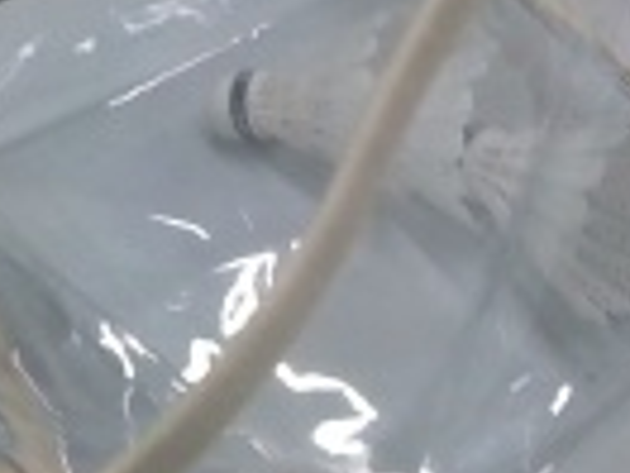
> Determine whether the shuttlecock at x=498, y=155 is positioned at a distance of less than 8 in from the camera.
nope
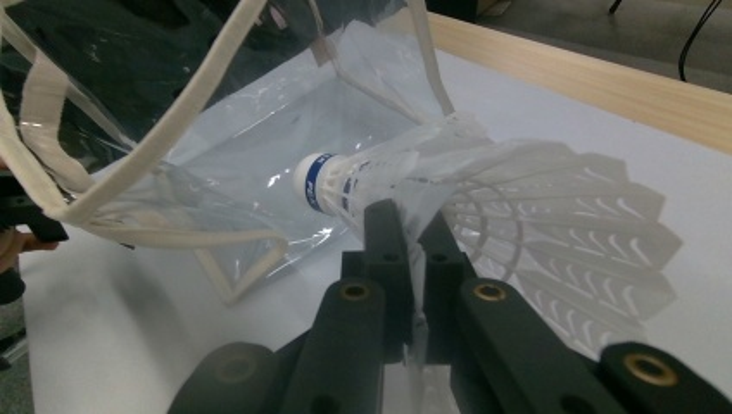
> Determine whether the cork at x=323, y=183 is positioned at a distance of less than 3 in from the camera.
nope
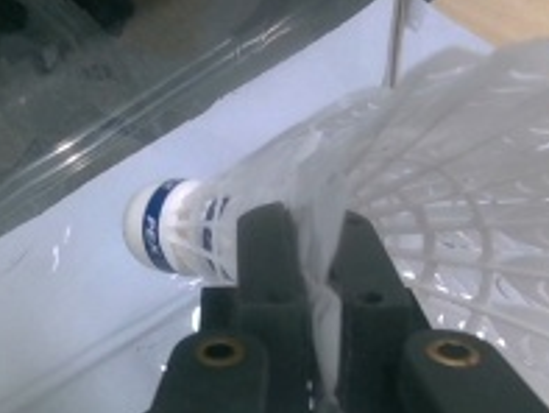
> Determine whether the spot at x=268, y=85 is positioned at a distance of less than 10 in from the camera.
nope
